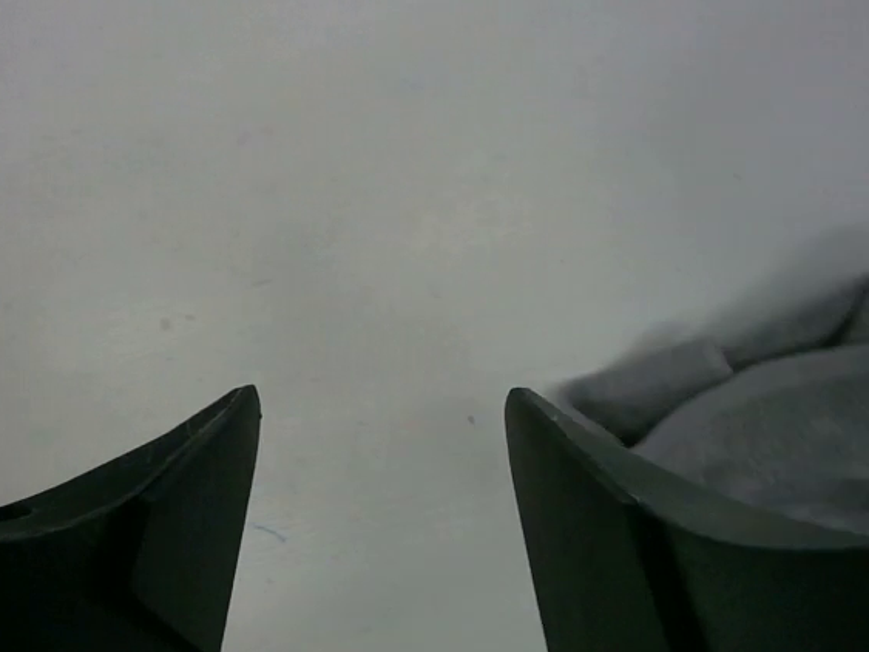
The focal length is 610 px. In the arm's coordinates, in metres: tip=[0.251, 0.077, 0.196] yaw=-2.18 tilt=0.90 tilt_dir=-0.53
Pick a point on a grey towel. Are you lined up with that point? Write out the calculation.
Grey towel: pixel (761, 421)
Where the gripper would land if lowered straight down: (420, 370)
Offset right in the picture ≈ 0.161 m
Offset up in the picture ≈ -0.021 m
Picture right, in the arm's axes = (cos(yaw), sin(yaw)) = (cos(-2.18), sin(-2.18)) = (-0.572, -0.820)
Picture up, in the arm's axes = (-sin(yaw), cos(yaw)) = (0.820, -0.572)
Move = offset right · picture right + offset up · picture up = 0.161 · (-0.572, -0.820) + (-0.021) · (0.820, -0.572) = (-0.109, -0.120) m
Goal = tip + move = (0.251, 0.077) + (-0.109, -0.120) = (0.142, -0.043) m
Distance to move = √((-0.109)² + (-0.120)²) = 0.162 m
Lined up (within 0.02 m)? 0.162 ≥ 0.02, so no
